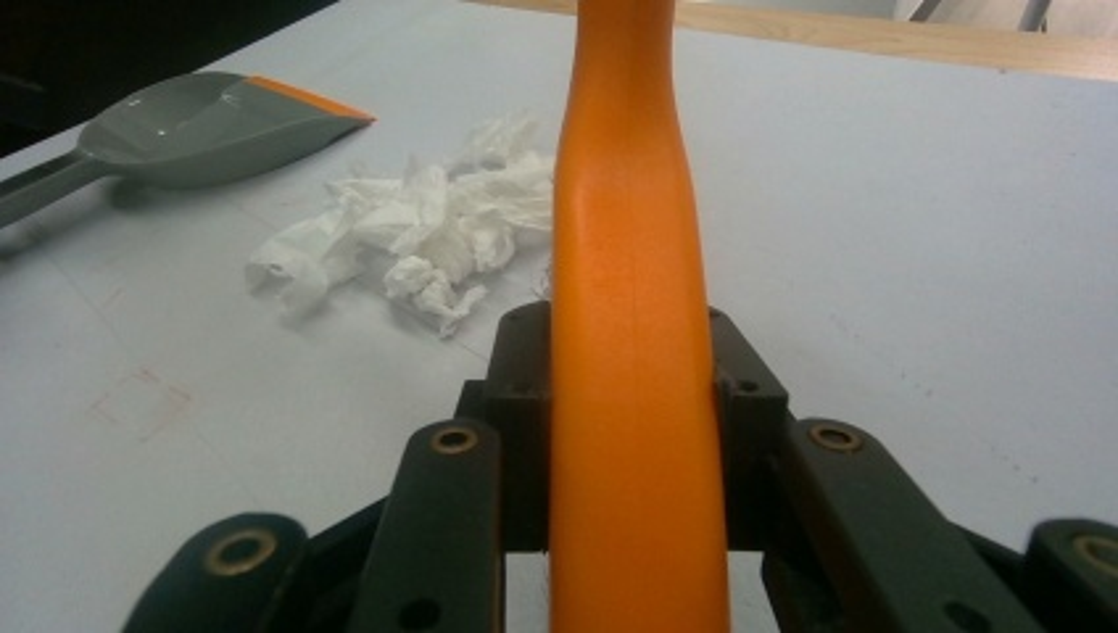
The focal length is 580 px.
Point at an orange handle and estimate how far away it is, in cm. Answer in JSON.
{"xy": [639, 520], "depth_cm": 6.9}
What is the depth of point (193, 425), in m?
0.229
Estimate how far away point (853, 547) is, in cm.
5.4
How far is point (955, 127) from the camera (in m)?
0.281
